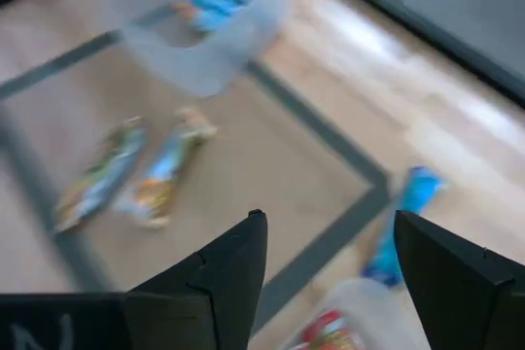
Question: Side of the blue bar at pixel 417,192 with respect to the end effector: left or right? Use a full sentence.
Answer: Relative to the end effector, the blue bar at pixel 417,192 falls on the right.

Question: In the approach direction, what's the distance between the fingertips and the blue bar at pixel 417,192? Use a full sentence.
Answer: For the fingertips to be even with the blue bar at pixel 417,192, the arm must advance 190 mm.

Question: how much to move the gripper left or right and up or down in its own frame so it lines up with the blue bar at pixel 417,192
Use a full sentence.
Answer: The in-plane displacement from the gripper axis to the blue bar at pixel 417,192 amounts to 97 mm right and 73 mm down.

